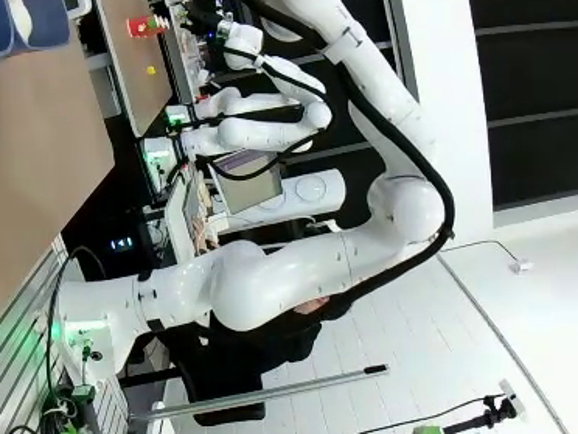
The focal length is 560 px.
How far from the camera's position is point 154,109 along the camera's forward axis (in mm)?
2195

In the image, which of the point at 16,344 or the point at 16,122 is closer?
the point at 16,122

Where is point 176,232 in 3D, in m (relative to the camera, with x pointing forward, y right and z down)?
(2.232, -0.451, 0.059)

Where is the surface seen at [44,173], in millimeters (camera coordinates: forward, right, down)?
(699, -322, -64)

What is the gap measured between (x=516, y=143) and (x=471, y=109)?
1.756ft

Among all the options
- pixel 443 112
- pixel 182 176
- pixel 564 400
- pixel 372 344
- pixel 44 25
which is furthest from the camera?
pixel 443 112

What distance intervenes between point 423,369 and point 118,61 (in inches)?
96.27

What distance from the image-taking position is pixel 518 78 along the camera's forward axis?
4.229 metres

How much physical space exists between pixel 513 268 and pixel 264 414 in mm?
2070

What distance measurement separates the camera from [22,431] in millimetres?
722

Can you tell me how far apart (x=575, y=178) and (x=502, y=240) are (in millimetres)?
1014

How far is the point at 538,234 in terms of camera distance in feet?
13.968

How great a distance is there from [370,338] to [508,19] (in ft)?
8.856

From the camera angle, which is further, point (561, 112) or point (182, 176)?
point (561, 112)

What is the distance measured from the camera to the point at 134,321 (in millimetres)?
972

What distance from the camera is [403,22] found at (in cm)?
399.2

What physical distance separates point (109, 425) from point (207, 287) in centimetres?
37.0

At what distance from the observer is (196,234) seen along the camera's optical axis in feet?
8.565

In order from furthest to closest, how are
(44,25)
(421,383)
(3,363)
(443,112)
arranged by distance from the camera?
(443,112) → (421,383) → (3,363) → (44,25)

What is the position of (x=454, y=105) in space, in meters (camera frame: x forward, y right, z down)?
(4.191, 1.282, -0.878)

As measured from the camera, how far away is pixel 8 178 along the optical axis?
58.8cm

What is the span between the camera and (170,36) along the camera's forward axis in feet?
8.480

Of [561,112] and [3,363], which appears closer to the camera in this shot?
[3,363]
